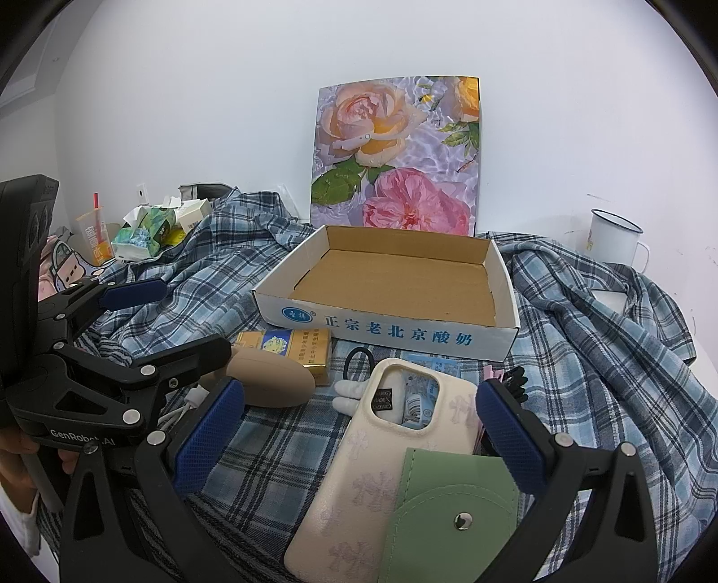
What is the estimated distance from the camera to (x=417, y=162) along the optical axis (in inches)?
15.65

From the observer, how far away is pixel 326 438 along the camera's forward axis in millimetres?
170

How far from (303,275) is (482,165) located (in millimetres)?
381

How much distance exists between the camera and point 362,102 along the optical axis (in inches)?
15.75

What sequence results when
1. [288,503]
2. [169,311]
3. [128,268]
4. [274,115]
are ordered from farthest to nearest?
[274,115]
[128,268]
[169,311]
[288,503]

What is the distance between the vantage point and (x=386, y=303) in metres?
0.29

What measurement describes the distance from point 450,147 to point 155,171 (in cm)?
95.9

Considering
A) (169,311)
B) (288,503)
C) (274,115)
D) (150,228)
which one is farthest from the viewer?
(274,115)

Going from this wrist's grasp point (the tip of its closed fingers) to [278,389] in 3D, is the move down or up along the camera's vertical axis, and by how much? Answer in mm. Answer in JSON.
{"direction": "down", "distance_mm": 19}

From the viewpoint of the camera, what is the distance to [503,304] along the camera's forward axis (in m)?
0.24

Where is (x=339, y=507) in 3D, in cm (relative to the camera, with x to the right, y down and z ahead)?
(-0.9, 10.5, 11.0)

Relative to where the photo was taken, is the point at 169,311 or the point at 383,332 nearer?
the point at 383,332

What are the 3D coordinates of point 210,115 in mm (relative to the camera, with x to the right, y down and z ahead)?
(-399, -497, 539)

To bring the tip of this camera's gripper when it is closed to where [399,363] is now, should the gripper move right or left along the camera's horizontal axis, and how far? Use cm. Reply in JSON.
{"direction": "right", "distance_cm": 2.4}

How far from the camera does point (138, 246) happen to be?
0.40 metres

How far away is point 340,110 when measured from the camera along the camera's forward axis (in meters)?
0.42

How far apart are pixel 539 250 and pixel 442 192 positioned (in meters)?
0.18

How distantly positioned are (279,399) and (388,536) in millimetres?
108

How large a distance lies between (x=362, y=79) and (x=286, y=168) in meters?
0.26

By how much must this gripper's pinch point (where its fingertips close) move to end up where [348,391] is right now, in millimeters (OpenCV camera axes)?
(-8, 27, 55)

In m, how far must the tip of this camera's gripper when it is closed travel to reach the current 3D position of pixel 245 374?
0.07

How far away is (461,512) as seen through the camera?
0.318 feet

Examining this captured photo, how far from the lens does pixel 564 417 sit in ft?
0.50

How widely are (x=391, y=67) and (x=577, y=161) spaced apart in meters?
0.39

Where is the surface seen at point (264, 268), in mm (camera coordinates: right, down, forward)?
(-135, -44, 380)

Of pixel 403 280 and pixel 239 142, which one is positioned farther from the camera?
pixel 239 142
